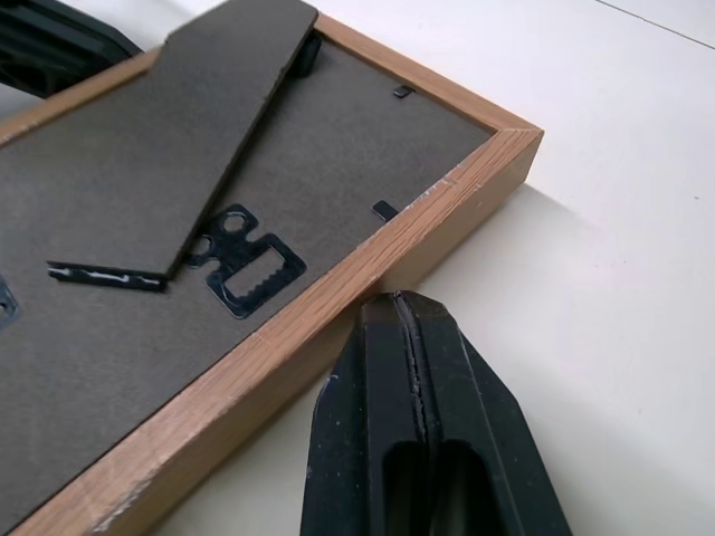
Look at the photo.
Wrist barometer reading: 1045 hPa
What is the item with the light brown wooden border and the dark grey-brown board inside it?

It is a picture frame, seen from the back.

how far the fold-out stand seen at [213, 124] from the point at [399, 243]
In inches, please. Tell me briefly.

About 2.8 inches, straight-line.

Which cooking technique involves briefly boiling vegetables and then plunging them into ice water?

Blanching

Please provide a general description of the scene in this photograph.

A picture frame with a wooden border lies face down on a white surface, showing its dark backing board, a fold-out stand and black metal fittings. A black gripper finger is beside the near edge of the frame, and another dark part of the gripper is visible at the upper left.

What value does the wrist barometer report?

The wrist barometer reports 1045 hPa.

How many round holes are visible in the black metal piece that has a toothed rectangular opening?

There are two round holes in the piece.

